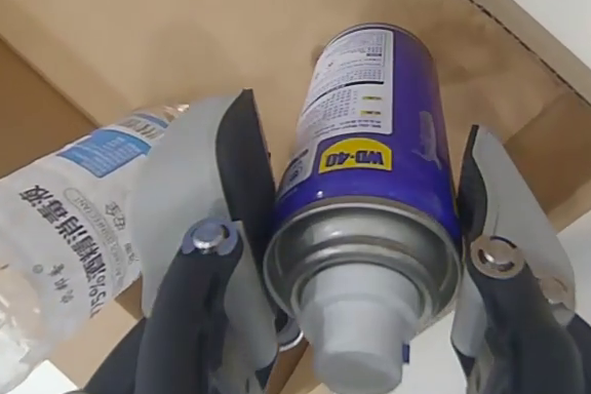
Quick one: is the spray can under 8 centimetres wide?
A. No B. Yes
B
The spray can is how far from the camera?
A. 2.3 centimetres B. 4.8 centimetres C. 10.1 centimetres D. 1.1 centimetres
C
